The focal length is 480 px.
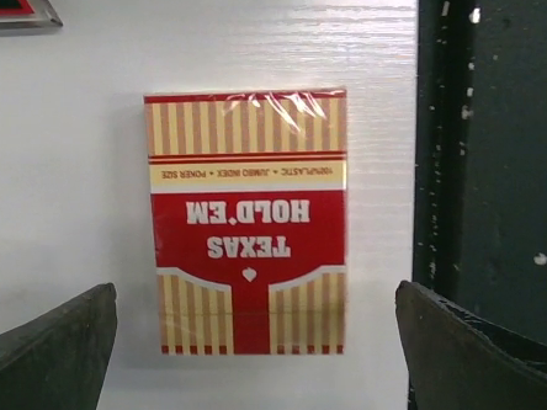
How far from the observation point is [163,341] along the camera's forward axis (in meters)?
0.167

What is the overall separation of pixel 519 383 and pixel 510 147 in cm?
11.5

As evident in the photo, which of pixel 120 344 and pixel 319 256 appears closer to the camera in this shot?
pixel 319 256

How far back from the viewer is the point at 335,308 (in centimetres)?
16.4

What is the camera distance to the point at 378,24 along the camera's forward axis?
0.563ft

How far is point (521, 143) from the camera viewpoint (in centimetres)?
17.2

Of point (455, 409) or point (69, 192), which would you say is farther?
point (69, 192)

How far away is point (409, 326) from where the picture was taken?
5.26 inches

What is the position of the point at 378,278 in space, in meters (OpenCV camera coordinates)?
(0.040, 0.028, 0.183)

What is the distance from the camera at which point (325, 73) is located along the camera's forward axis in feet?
0.570

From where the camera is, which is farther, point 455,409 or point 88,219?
point 88,219

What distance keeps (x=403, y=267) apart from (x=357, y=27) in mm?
88

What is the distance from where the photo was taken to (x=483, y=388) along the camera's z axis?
9.0 centimetres

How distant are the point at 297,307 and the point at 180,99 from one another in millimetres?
79

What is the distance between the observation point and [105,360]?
5.23 inches

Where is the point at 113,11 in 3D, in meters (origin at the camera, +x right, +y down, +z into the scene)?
(-0.056, -0.068, 0.172)

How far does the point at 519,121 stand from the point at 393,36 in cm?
5.3

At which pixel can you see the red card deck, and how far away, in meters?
(247, 221), 0.160 meters
